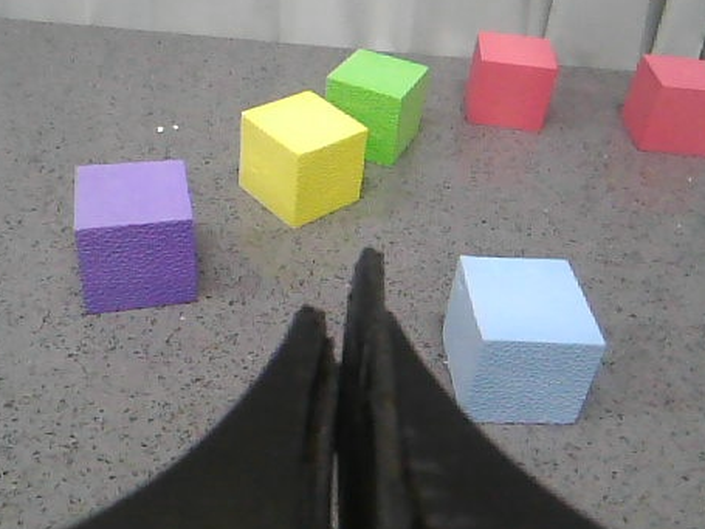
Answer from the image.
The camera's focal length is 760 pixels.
dist the spot at pixel (239, 203) to the spot at pixel (640, 456)? Answer in mm. Roughly is fine. Just the number.
=> 287
Is the spot at pixel (640, 456) set back farther from the camera than the spot at pixel (228, 107)? (yes/no)
=> No.
How far does the spot at pixel (239, 203) lie from the point of view of this shot? Answer in mm. Roughly is fine. Just the number.
=> 516
Report the depth value at the spot at pixel (674, 284). Answer in mm. Roughly is fine. Just the number.
=> 493
In this image, which is closer: the spot at pixel (10, 162) or the spot at pixel (143, 166)?
=> spot at pixel (143, 166)
How far do you reckon the spot at pixel (134, 290) is from the spot at pixel (674, 284)? Answer in mm. Roughly is fine. Just the number.
=> 334
Distance from the spot at pixel (10, 162) to the spot at pixel (143, 166)? Answer in mm. Roughly is fine. Just the number.
=> 150
